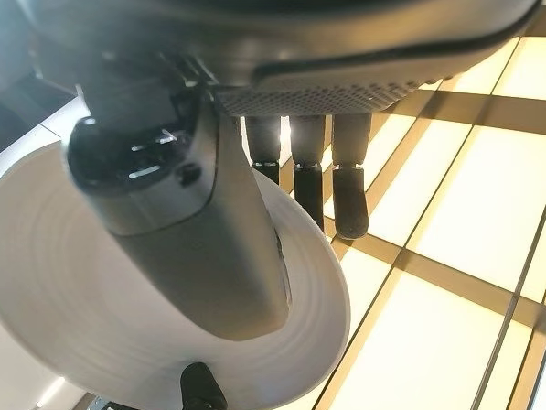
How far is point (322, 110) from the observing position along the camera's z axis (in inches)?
3.06

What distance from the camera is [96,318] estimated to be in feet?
0.53

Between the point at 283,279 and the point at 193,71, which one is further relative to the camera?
the point at 283,279

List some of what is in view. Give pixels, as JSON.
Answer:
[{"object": "lit ceiling grid", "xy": [460, 239]}]

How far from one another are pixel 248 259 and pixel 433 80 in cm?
6.0

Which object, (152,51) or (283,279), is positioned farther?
(283,279)

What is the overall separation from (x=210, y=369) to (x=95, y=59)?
17.6 cm

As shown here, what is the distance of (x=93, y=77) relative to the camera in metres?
0.05

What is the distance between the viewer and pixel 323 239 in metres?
0.10

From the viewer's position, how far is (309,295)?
0.13 meters

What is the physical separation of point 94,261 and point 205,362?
9.1cm

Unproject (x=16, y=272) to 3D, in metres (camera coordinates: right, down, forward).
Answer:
(-0.123, 0.032, 0.132)

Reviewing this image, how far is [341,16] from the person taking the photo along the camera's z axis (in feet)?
0.15

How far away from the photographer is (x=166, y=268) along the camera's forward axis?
0.07 meters

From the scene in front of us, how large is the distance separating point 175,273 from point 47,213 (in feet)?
0.32

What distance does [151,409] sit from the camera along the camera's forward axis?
17.1cm

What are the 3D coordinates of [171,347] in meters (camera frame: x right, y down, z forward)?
(-0.066, 0.092, 0.176)

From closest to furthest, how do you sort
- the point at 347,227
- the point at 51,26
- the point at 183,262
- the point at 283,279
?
the point at 51,26 < the point at 183,262 < the point at 283,279 < the point at 347,227
